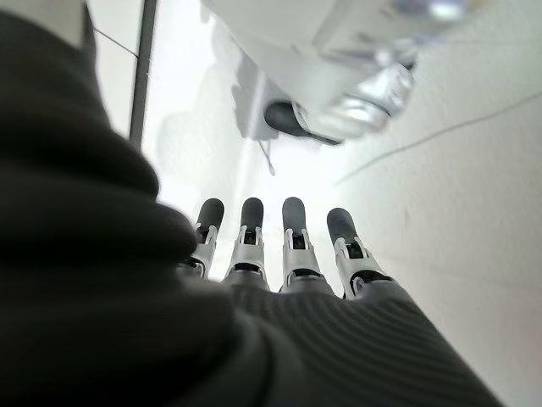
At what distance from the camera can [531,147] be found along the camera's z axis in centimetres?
48.7

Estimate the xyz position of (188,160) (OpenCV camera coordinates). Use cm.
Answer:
(-14.3, -10.7, 59.2)

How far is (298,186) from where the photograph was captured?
575 millimetres

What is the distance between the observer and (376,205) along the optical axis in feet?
1.820

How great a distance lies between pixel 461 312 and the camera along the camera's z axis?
558 millimetres

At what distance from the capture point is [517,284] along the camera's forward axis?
52.8cm

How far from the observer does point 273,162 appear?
1.872 ft

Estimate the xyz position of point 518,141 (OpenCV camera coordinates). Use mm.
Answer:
(540, -130, 490)

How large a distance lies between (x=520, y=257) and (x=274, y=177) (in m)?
0.549

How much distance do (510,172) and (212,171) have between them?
62.4 centimetres

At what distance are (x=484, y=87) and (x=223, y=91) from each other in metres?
0.526

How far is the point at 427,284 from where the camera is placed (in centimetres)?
56.1

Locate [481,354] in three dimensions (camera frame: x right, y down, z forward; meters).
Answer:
(0.537, 0.342, 0.566)

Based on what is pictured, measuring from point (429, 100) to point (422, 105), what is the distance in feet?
0.055

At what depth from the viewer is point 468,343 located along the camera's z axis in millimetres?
567

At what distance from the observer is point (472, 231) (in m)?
0.526

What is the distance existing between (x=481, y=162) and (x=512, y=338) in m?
0.411

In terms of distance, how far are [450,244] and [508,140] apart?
23.7 cm
